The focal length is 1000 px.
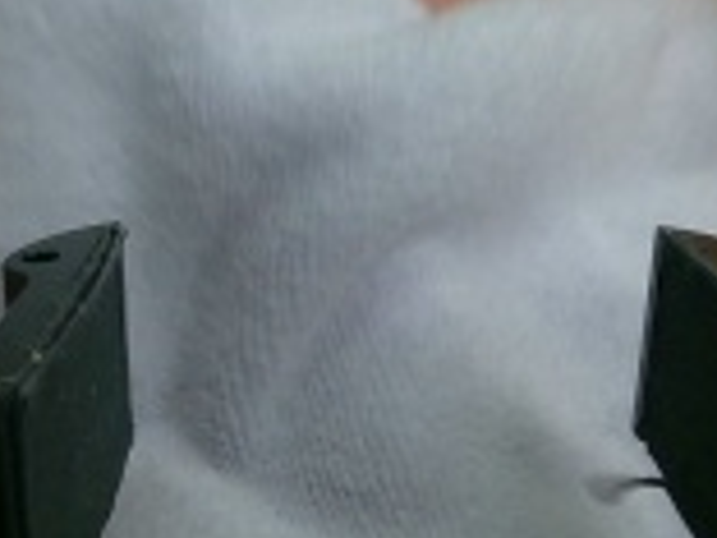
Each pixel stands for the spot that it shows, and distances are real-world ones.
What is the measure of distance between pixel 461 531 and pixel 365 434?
0.024 m

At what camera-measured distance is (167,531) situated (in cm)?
16.9

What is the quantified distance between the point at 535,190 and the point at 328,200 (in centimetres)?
4.7

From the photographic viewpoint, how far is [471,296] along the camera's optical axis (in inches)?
7.80

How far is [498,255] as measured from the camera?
0.674ft

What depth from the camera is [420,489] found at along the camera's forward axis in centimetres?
17.9

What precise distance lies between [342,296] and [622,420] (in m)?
0.058

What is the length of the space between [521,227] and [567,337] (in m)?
0.025

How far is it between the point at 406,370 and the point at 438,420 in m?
0.011

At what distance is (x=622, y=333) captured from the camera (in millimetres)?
205

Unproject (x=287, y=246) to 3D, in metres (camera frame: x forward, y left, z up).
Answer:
(0.188, 0.014, 0.004)

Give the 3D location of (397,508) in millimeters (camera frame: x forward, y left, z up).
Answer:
(178, -7, -42)

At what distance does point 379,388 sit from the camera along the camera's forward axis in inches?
7.30

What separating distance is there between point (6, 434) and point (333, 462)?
0.374 ft

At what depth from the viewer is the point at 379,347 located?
0.189m

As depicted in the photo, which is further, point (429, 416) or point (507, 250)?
point (507, 250)

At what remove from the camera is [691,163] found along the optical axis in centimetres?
23.1

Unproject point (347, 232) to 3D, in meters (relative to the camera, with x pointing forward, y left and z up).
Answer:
(0.190, 0.003, 0.007)

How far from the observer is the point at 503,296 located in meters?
0.201

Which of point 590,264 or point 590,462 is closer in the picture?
point 590,462
